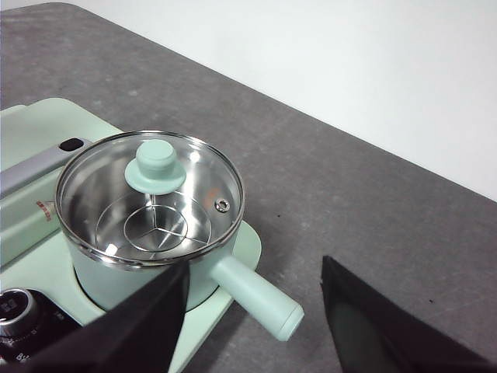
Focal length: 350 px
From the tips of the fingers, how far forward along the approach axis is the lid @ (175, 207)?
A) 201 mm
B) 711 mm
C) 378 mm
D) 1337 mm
A)
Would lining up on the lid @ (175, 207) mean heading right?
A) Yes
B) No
B)
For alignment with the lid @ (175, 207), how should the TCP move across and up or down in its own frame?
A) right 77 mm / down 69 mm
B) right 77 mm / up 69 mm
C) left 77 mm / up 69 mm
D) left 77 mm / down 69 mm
D)
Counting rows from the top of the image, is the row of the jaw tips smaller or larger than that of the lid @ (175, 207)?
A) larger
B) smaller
A)
